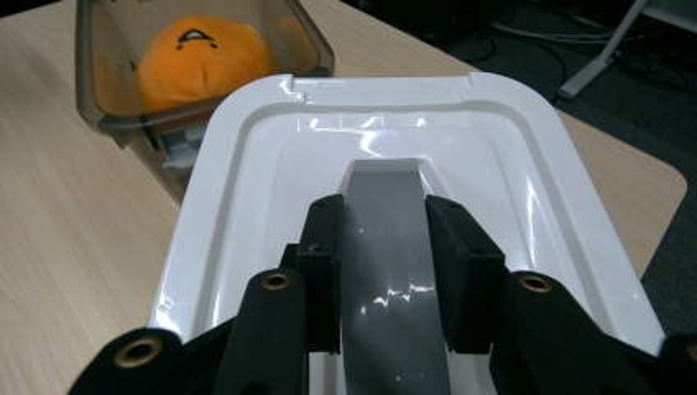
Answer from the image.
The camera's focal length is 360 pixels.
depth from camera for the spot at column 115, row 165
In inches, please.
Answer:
Roughly 13.9 in.
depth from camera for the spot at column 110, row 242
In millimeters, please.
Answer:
Its depth is about 301 mm.
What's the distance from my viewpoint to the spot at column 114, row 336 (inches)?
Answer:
Around 10.1 in.
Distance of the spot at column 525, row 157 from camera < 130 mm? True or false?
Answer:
false
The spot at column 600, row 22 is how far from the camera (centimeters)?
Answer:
Estimated at 201.0 cm.
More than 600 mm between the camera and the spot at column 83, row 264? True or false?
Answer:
false
